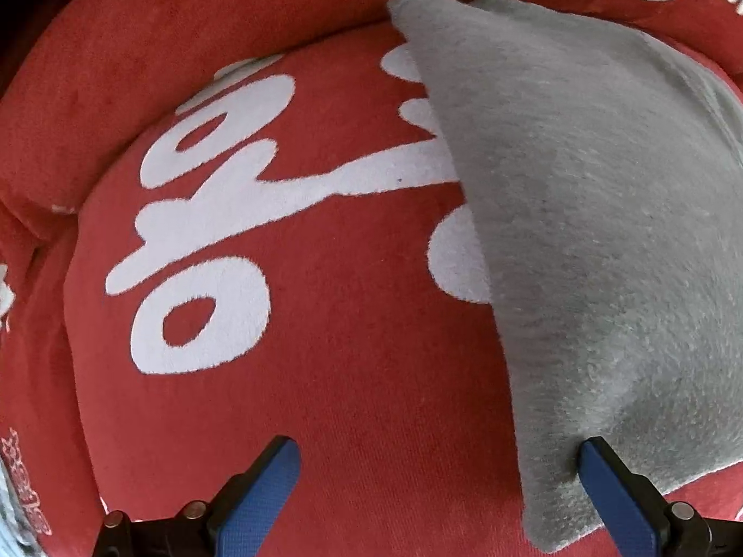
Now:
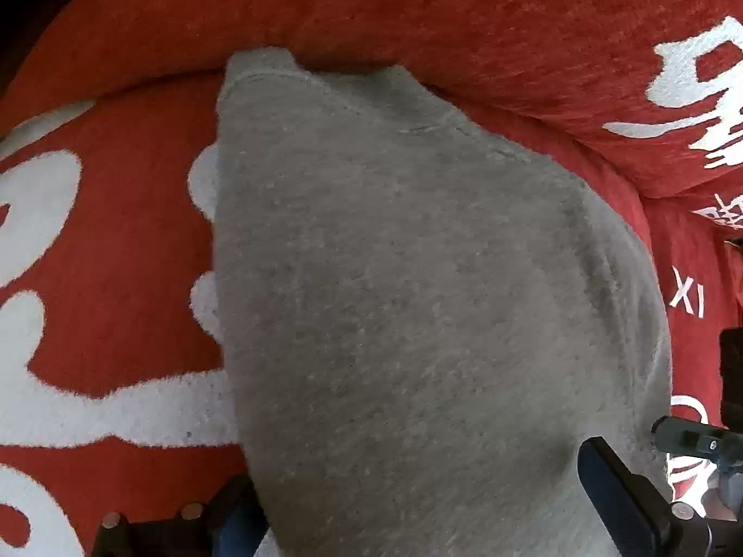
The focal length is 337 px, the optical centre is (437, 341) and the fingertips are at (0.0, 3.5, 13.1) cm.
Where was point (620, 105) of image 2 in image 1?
out of view
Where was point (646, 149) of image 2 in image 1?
[683, 8]
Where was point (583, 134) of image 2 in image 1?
[634, 11]
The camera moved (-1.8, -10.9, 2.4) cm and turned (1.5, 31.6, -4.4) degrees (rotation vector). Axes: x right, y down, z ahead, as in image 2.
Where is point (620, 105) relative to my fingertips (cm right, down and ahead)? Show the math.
In image 1: out of view, so can't triangulate
Depth by eye ≈ 11.8 cm
Right of the camera ≈ 9.1 cm
Down from the camera ≈ -11.7 cm
From the fingertips = (right, down, depth) − fingertips = (9.1, -11.7, 11.8) − (0.0, 3.5, 13.1) = (9.1, -15.2, -1.3) cm
Between the fingers? no
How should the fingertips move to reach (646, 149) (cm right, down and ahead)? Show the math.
In image 1: (683, 8)
Lens distortion: too large to triangulate
Depth by eye ≈ 16.6 cm
Right of the camera ≈ 14.0 cm
Down from the camera ≈ -12.9 cm
From the fingertips = (right, down, depth) − fingertips = (14.0, -12.9, 16.6) − (0.0, 3.5, 13.1) = (14.0, -16.4, 3.5) cm
Between the fingers? no
